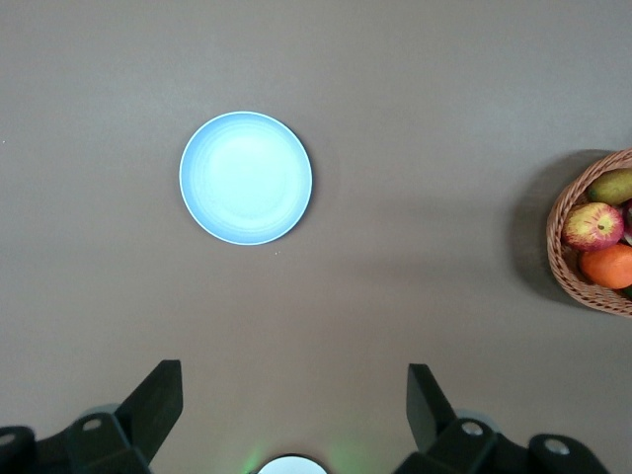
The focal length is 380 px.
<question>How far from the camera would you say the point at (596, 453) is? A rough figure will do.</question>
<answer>Approximately 70 cm.</answer>
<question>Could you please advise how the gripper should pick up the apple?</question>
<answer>Close the fingers gently around its sides and lift it slowly so that it doesn't bruise.</answer>
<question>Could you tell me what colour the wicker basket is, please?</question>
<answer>The wicker basket is brown.</answer>
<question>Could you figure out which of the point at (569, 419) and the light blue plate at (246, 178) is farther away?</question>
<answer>My answer is the point at (569, 419).</answer>
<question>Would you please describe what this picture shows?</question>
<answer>Two black gripper parts reach in from the bottom of a view of a plain greyish surface, with a round plate on it and a basket of fruit at the right edge.</answer>
